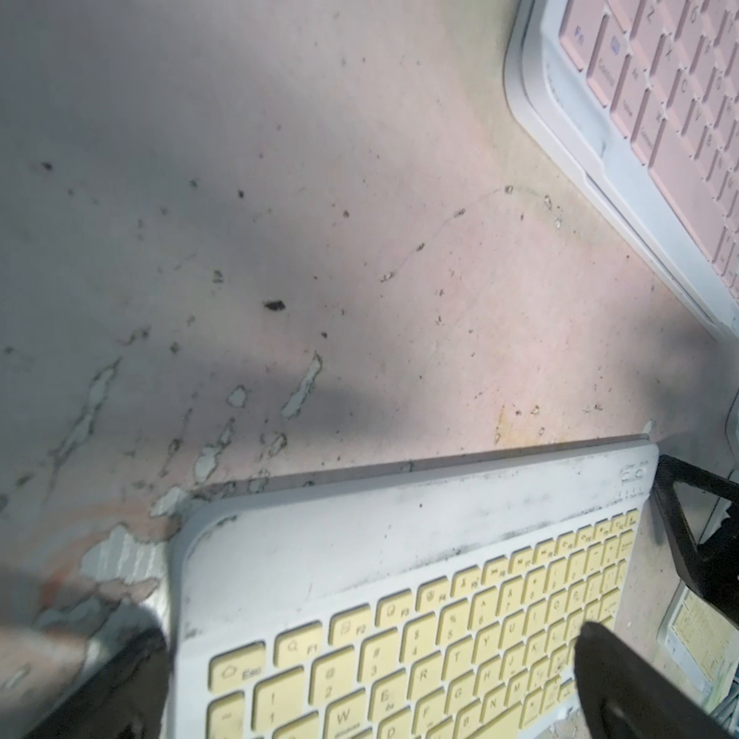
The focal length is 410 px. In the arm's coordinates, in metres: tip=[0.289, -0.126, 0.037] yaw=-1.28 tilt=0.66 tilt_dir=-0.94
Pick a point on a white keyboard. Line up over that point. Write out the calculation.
White keyboard: at (382, 606)
Where the gripper would land: (325, 574)
Gap right in the image ≈ 0.019 m
Gap up in the image ≈ -0.018 m
Image right, in the arm's axes = (cos(yaw), sin(yaw)) = (cos(-1.28), sin(-1.28)) = (0.287, -0.958)
Image up, in the arm's axes = (-sin(yaw), cos(yaw)) = (0.958, 0.287)
Move = gap right * image right + gap up * image up = 0.019 * (0.287, -0.958) + (-0.018) * (0.958, 0.287) = (-0.012, -0.023) m
Target = tip + move = (0.289, -0.126) + (-0.012, -0.023) = (0.277, -0.149) m
Distance to move = sqrt((-0.012)^2 + (-0.023)^2) = 0.026 m
Lined up to begin with (within 0.02 m)? 0.026 >= 0.02, so no
